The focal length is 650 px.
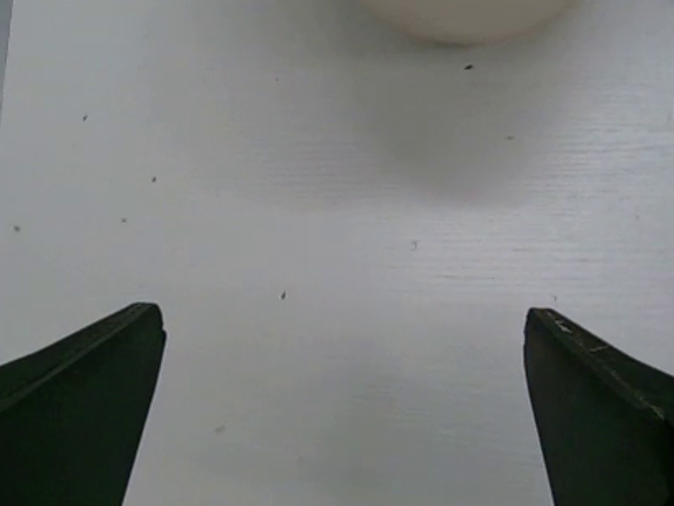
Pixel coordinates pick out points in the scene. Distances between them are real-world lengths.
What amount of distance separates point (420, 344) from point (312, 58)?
0.550ft

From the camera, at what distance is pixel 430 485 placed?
328mm

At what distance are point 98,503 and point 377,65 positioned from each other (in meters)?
0.286

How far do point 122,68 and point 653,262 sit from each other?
1.029 ft

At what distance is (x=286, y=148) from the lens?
361 mm

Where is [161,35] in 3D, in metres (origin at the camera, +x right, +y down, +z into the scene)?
(-0.102, -0.127, 0.384)

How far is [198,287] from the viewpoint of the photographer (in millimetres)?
364

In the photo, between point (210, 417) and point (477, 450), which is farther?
point (210, 417)

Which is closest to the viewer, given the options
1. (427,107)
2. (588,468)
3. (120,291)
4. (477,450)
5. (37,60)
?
(588,468)

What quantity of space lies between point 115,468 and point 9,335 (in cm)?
29.7

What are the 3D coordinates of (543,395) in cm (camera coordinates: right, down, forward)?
(4.2, 2.9, 13.1)

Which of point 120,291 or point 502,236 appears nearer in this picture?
point 502,236

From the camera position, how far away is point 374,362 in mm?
340

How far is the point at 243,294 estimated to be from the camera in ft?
1.175

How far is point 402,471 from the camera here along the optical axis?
1.089 ft

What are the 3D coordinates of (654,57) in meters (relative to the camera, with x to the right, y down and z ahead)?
(0.164, -0.101, 0.326)

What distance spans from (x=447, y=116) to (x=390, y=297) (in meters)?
0.101

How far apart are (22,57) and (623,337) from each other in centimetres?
38.0

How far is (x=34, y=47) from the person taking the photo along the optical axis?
0.401m

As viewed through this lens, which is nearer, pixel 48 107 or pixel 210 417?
pixel 210 417

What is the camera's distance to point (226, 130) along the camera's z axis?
0.370 m

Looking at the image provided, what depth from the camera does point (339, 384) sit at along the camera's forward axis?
34.3 cm

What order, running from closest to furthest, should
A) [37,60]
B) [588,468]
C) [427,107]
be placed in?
1. [588,468]
2. [427,107]
3. [37,60]
